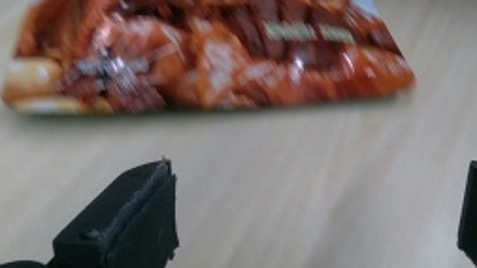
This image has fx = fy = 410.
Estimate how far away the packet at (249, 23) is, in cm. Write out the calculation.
Actual size ≈ 15.8 cm
Edge pixels: (23, 23), (383, 23)
Size in pixels = 383 - 23 = 360 px
Depth = focal length × actual size / size in pixels = 410 × 15.8 / 360 = 18.0 cm
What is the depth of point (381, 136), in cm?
17.2
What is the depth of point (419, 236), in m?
0.151
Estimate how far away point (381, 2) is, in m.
0.219
